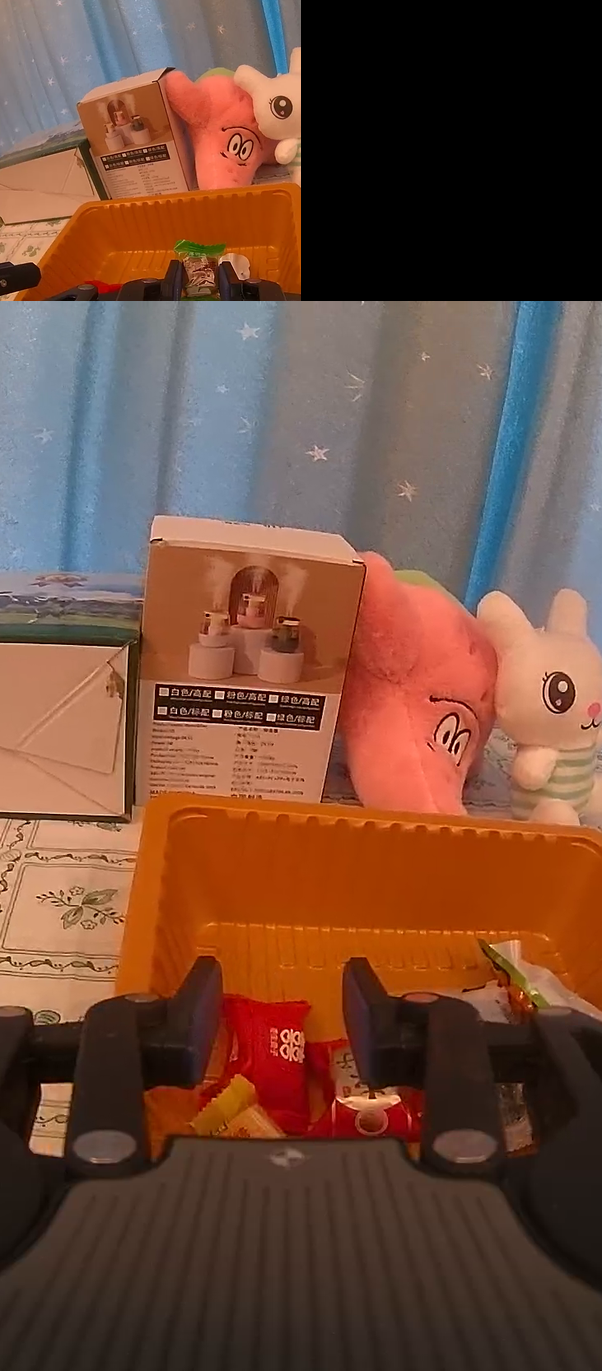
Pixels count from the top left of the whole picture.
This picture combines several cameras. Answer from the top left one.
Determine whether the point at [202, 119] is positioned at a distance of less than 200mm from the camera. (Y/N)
N
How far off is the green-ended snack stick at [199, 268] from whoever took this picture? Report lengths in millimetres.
128mm
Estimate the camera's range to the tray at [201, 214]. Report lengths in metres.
0.306m
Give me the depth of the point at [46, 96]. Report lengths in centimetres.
90.4cm
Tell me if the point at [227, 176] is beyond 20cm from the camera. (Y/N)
Y
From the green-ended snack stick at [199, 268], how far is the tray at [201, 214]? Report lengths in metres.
0.181m
